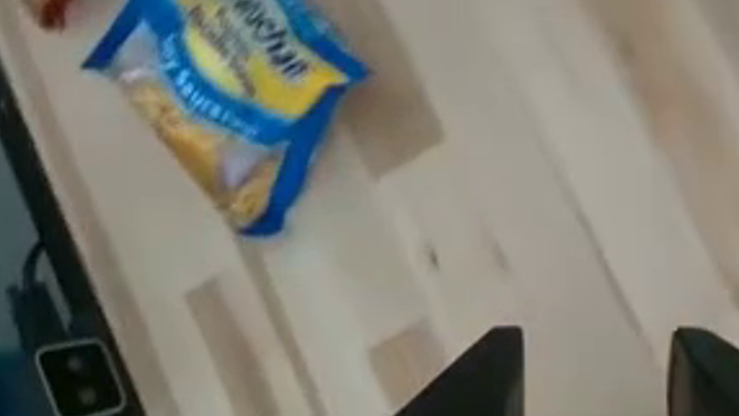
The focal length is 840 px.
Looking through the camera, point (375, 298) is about 43 centimetres away.
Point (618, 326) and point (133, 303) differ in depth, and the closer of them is point (618, 326).
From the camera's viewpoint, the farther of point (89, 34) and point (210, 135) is point (89, 34).
